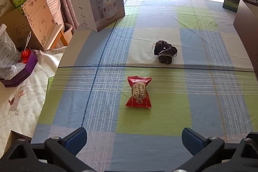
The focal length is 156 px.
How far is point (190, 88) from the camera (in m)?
0.330
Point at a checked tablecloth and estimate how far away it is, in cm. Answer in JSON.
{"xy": [211, 105], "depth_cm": 30.0}
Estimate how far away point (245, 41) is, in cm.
38.5
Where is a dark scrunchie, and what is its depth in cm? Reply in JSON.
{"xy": [165, 51], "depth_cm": 34.3}
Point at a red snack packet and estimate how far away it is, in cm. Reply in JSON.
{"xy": [138, 92], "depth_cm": 30.4}
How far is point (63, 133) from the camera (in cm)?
28.7
